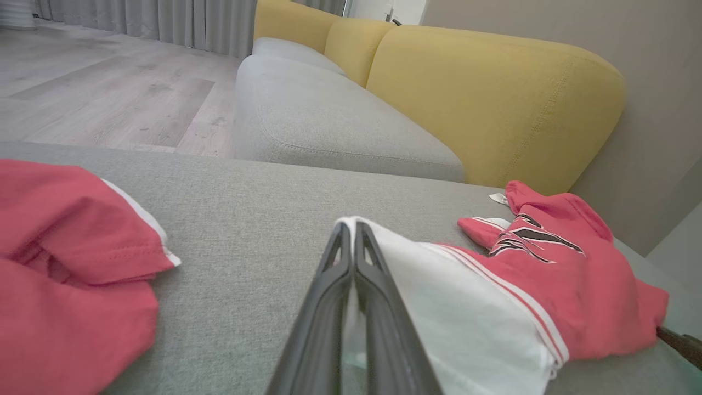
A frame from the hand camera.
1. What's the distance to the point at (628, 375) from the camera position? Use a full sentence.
The point at (628, 375) lies at roughly 19.6 centimetres from the camera.
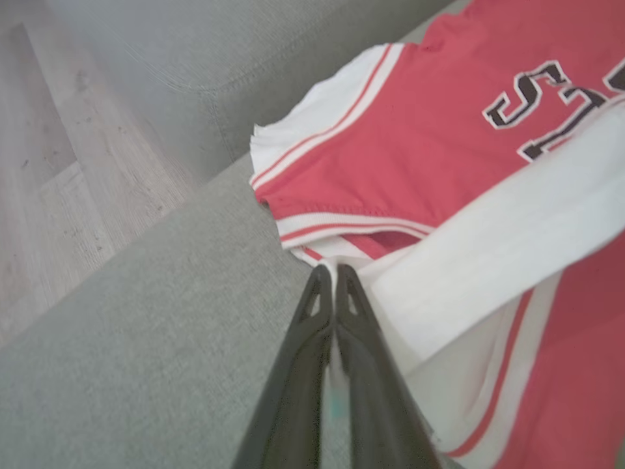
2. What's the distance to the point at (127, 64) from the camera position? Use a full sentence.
The point at (127, 64) lies at roughly 44.5 centimetres from the camera.
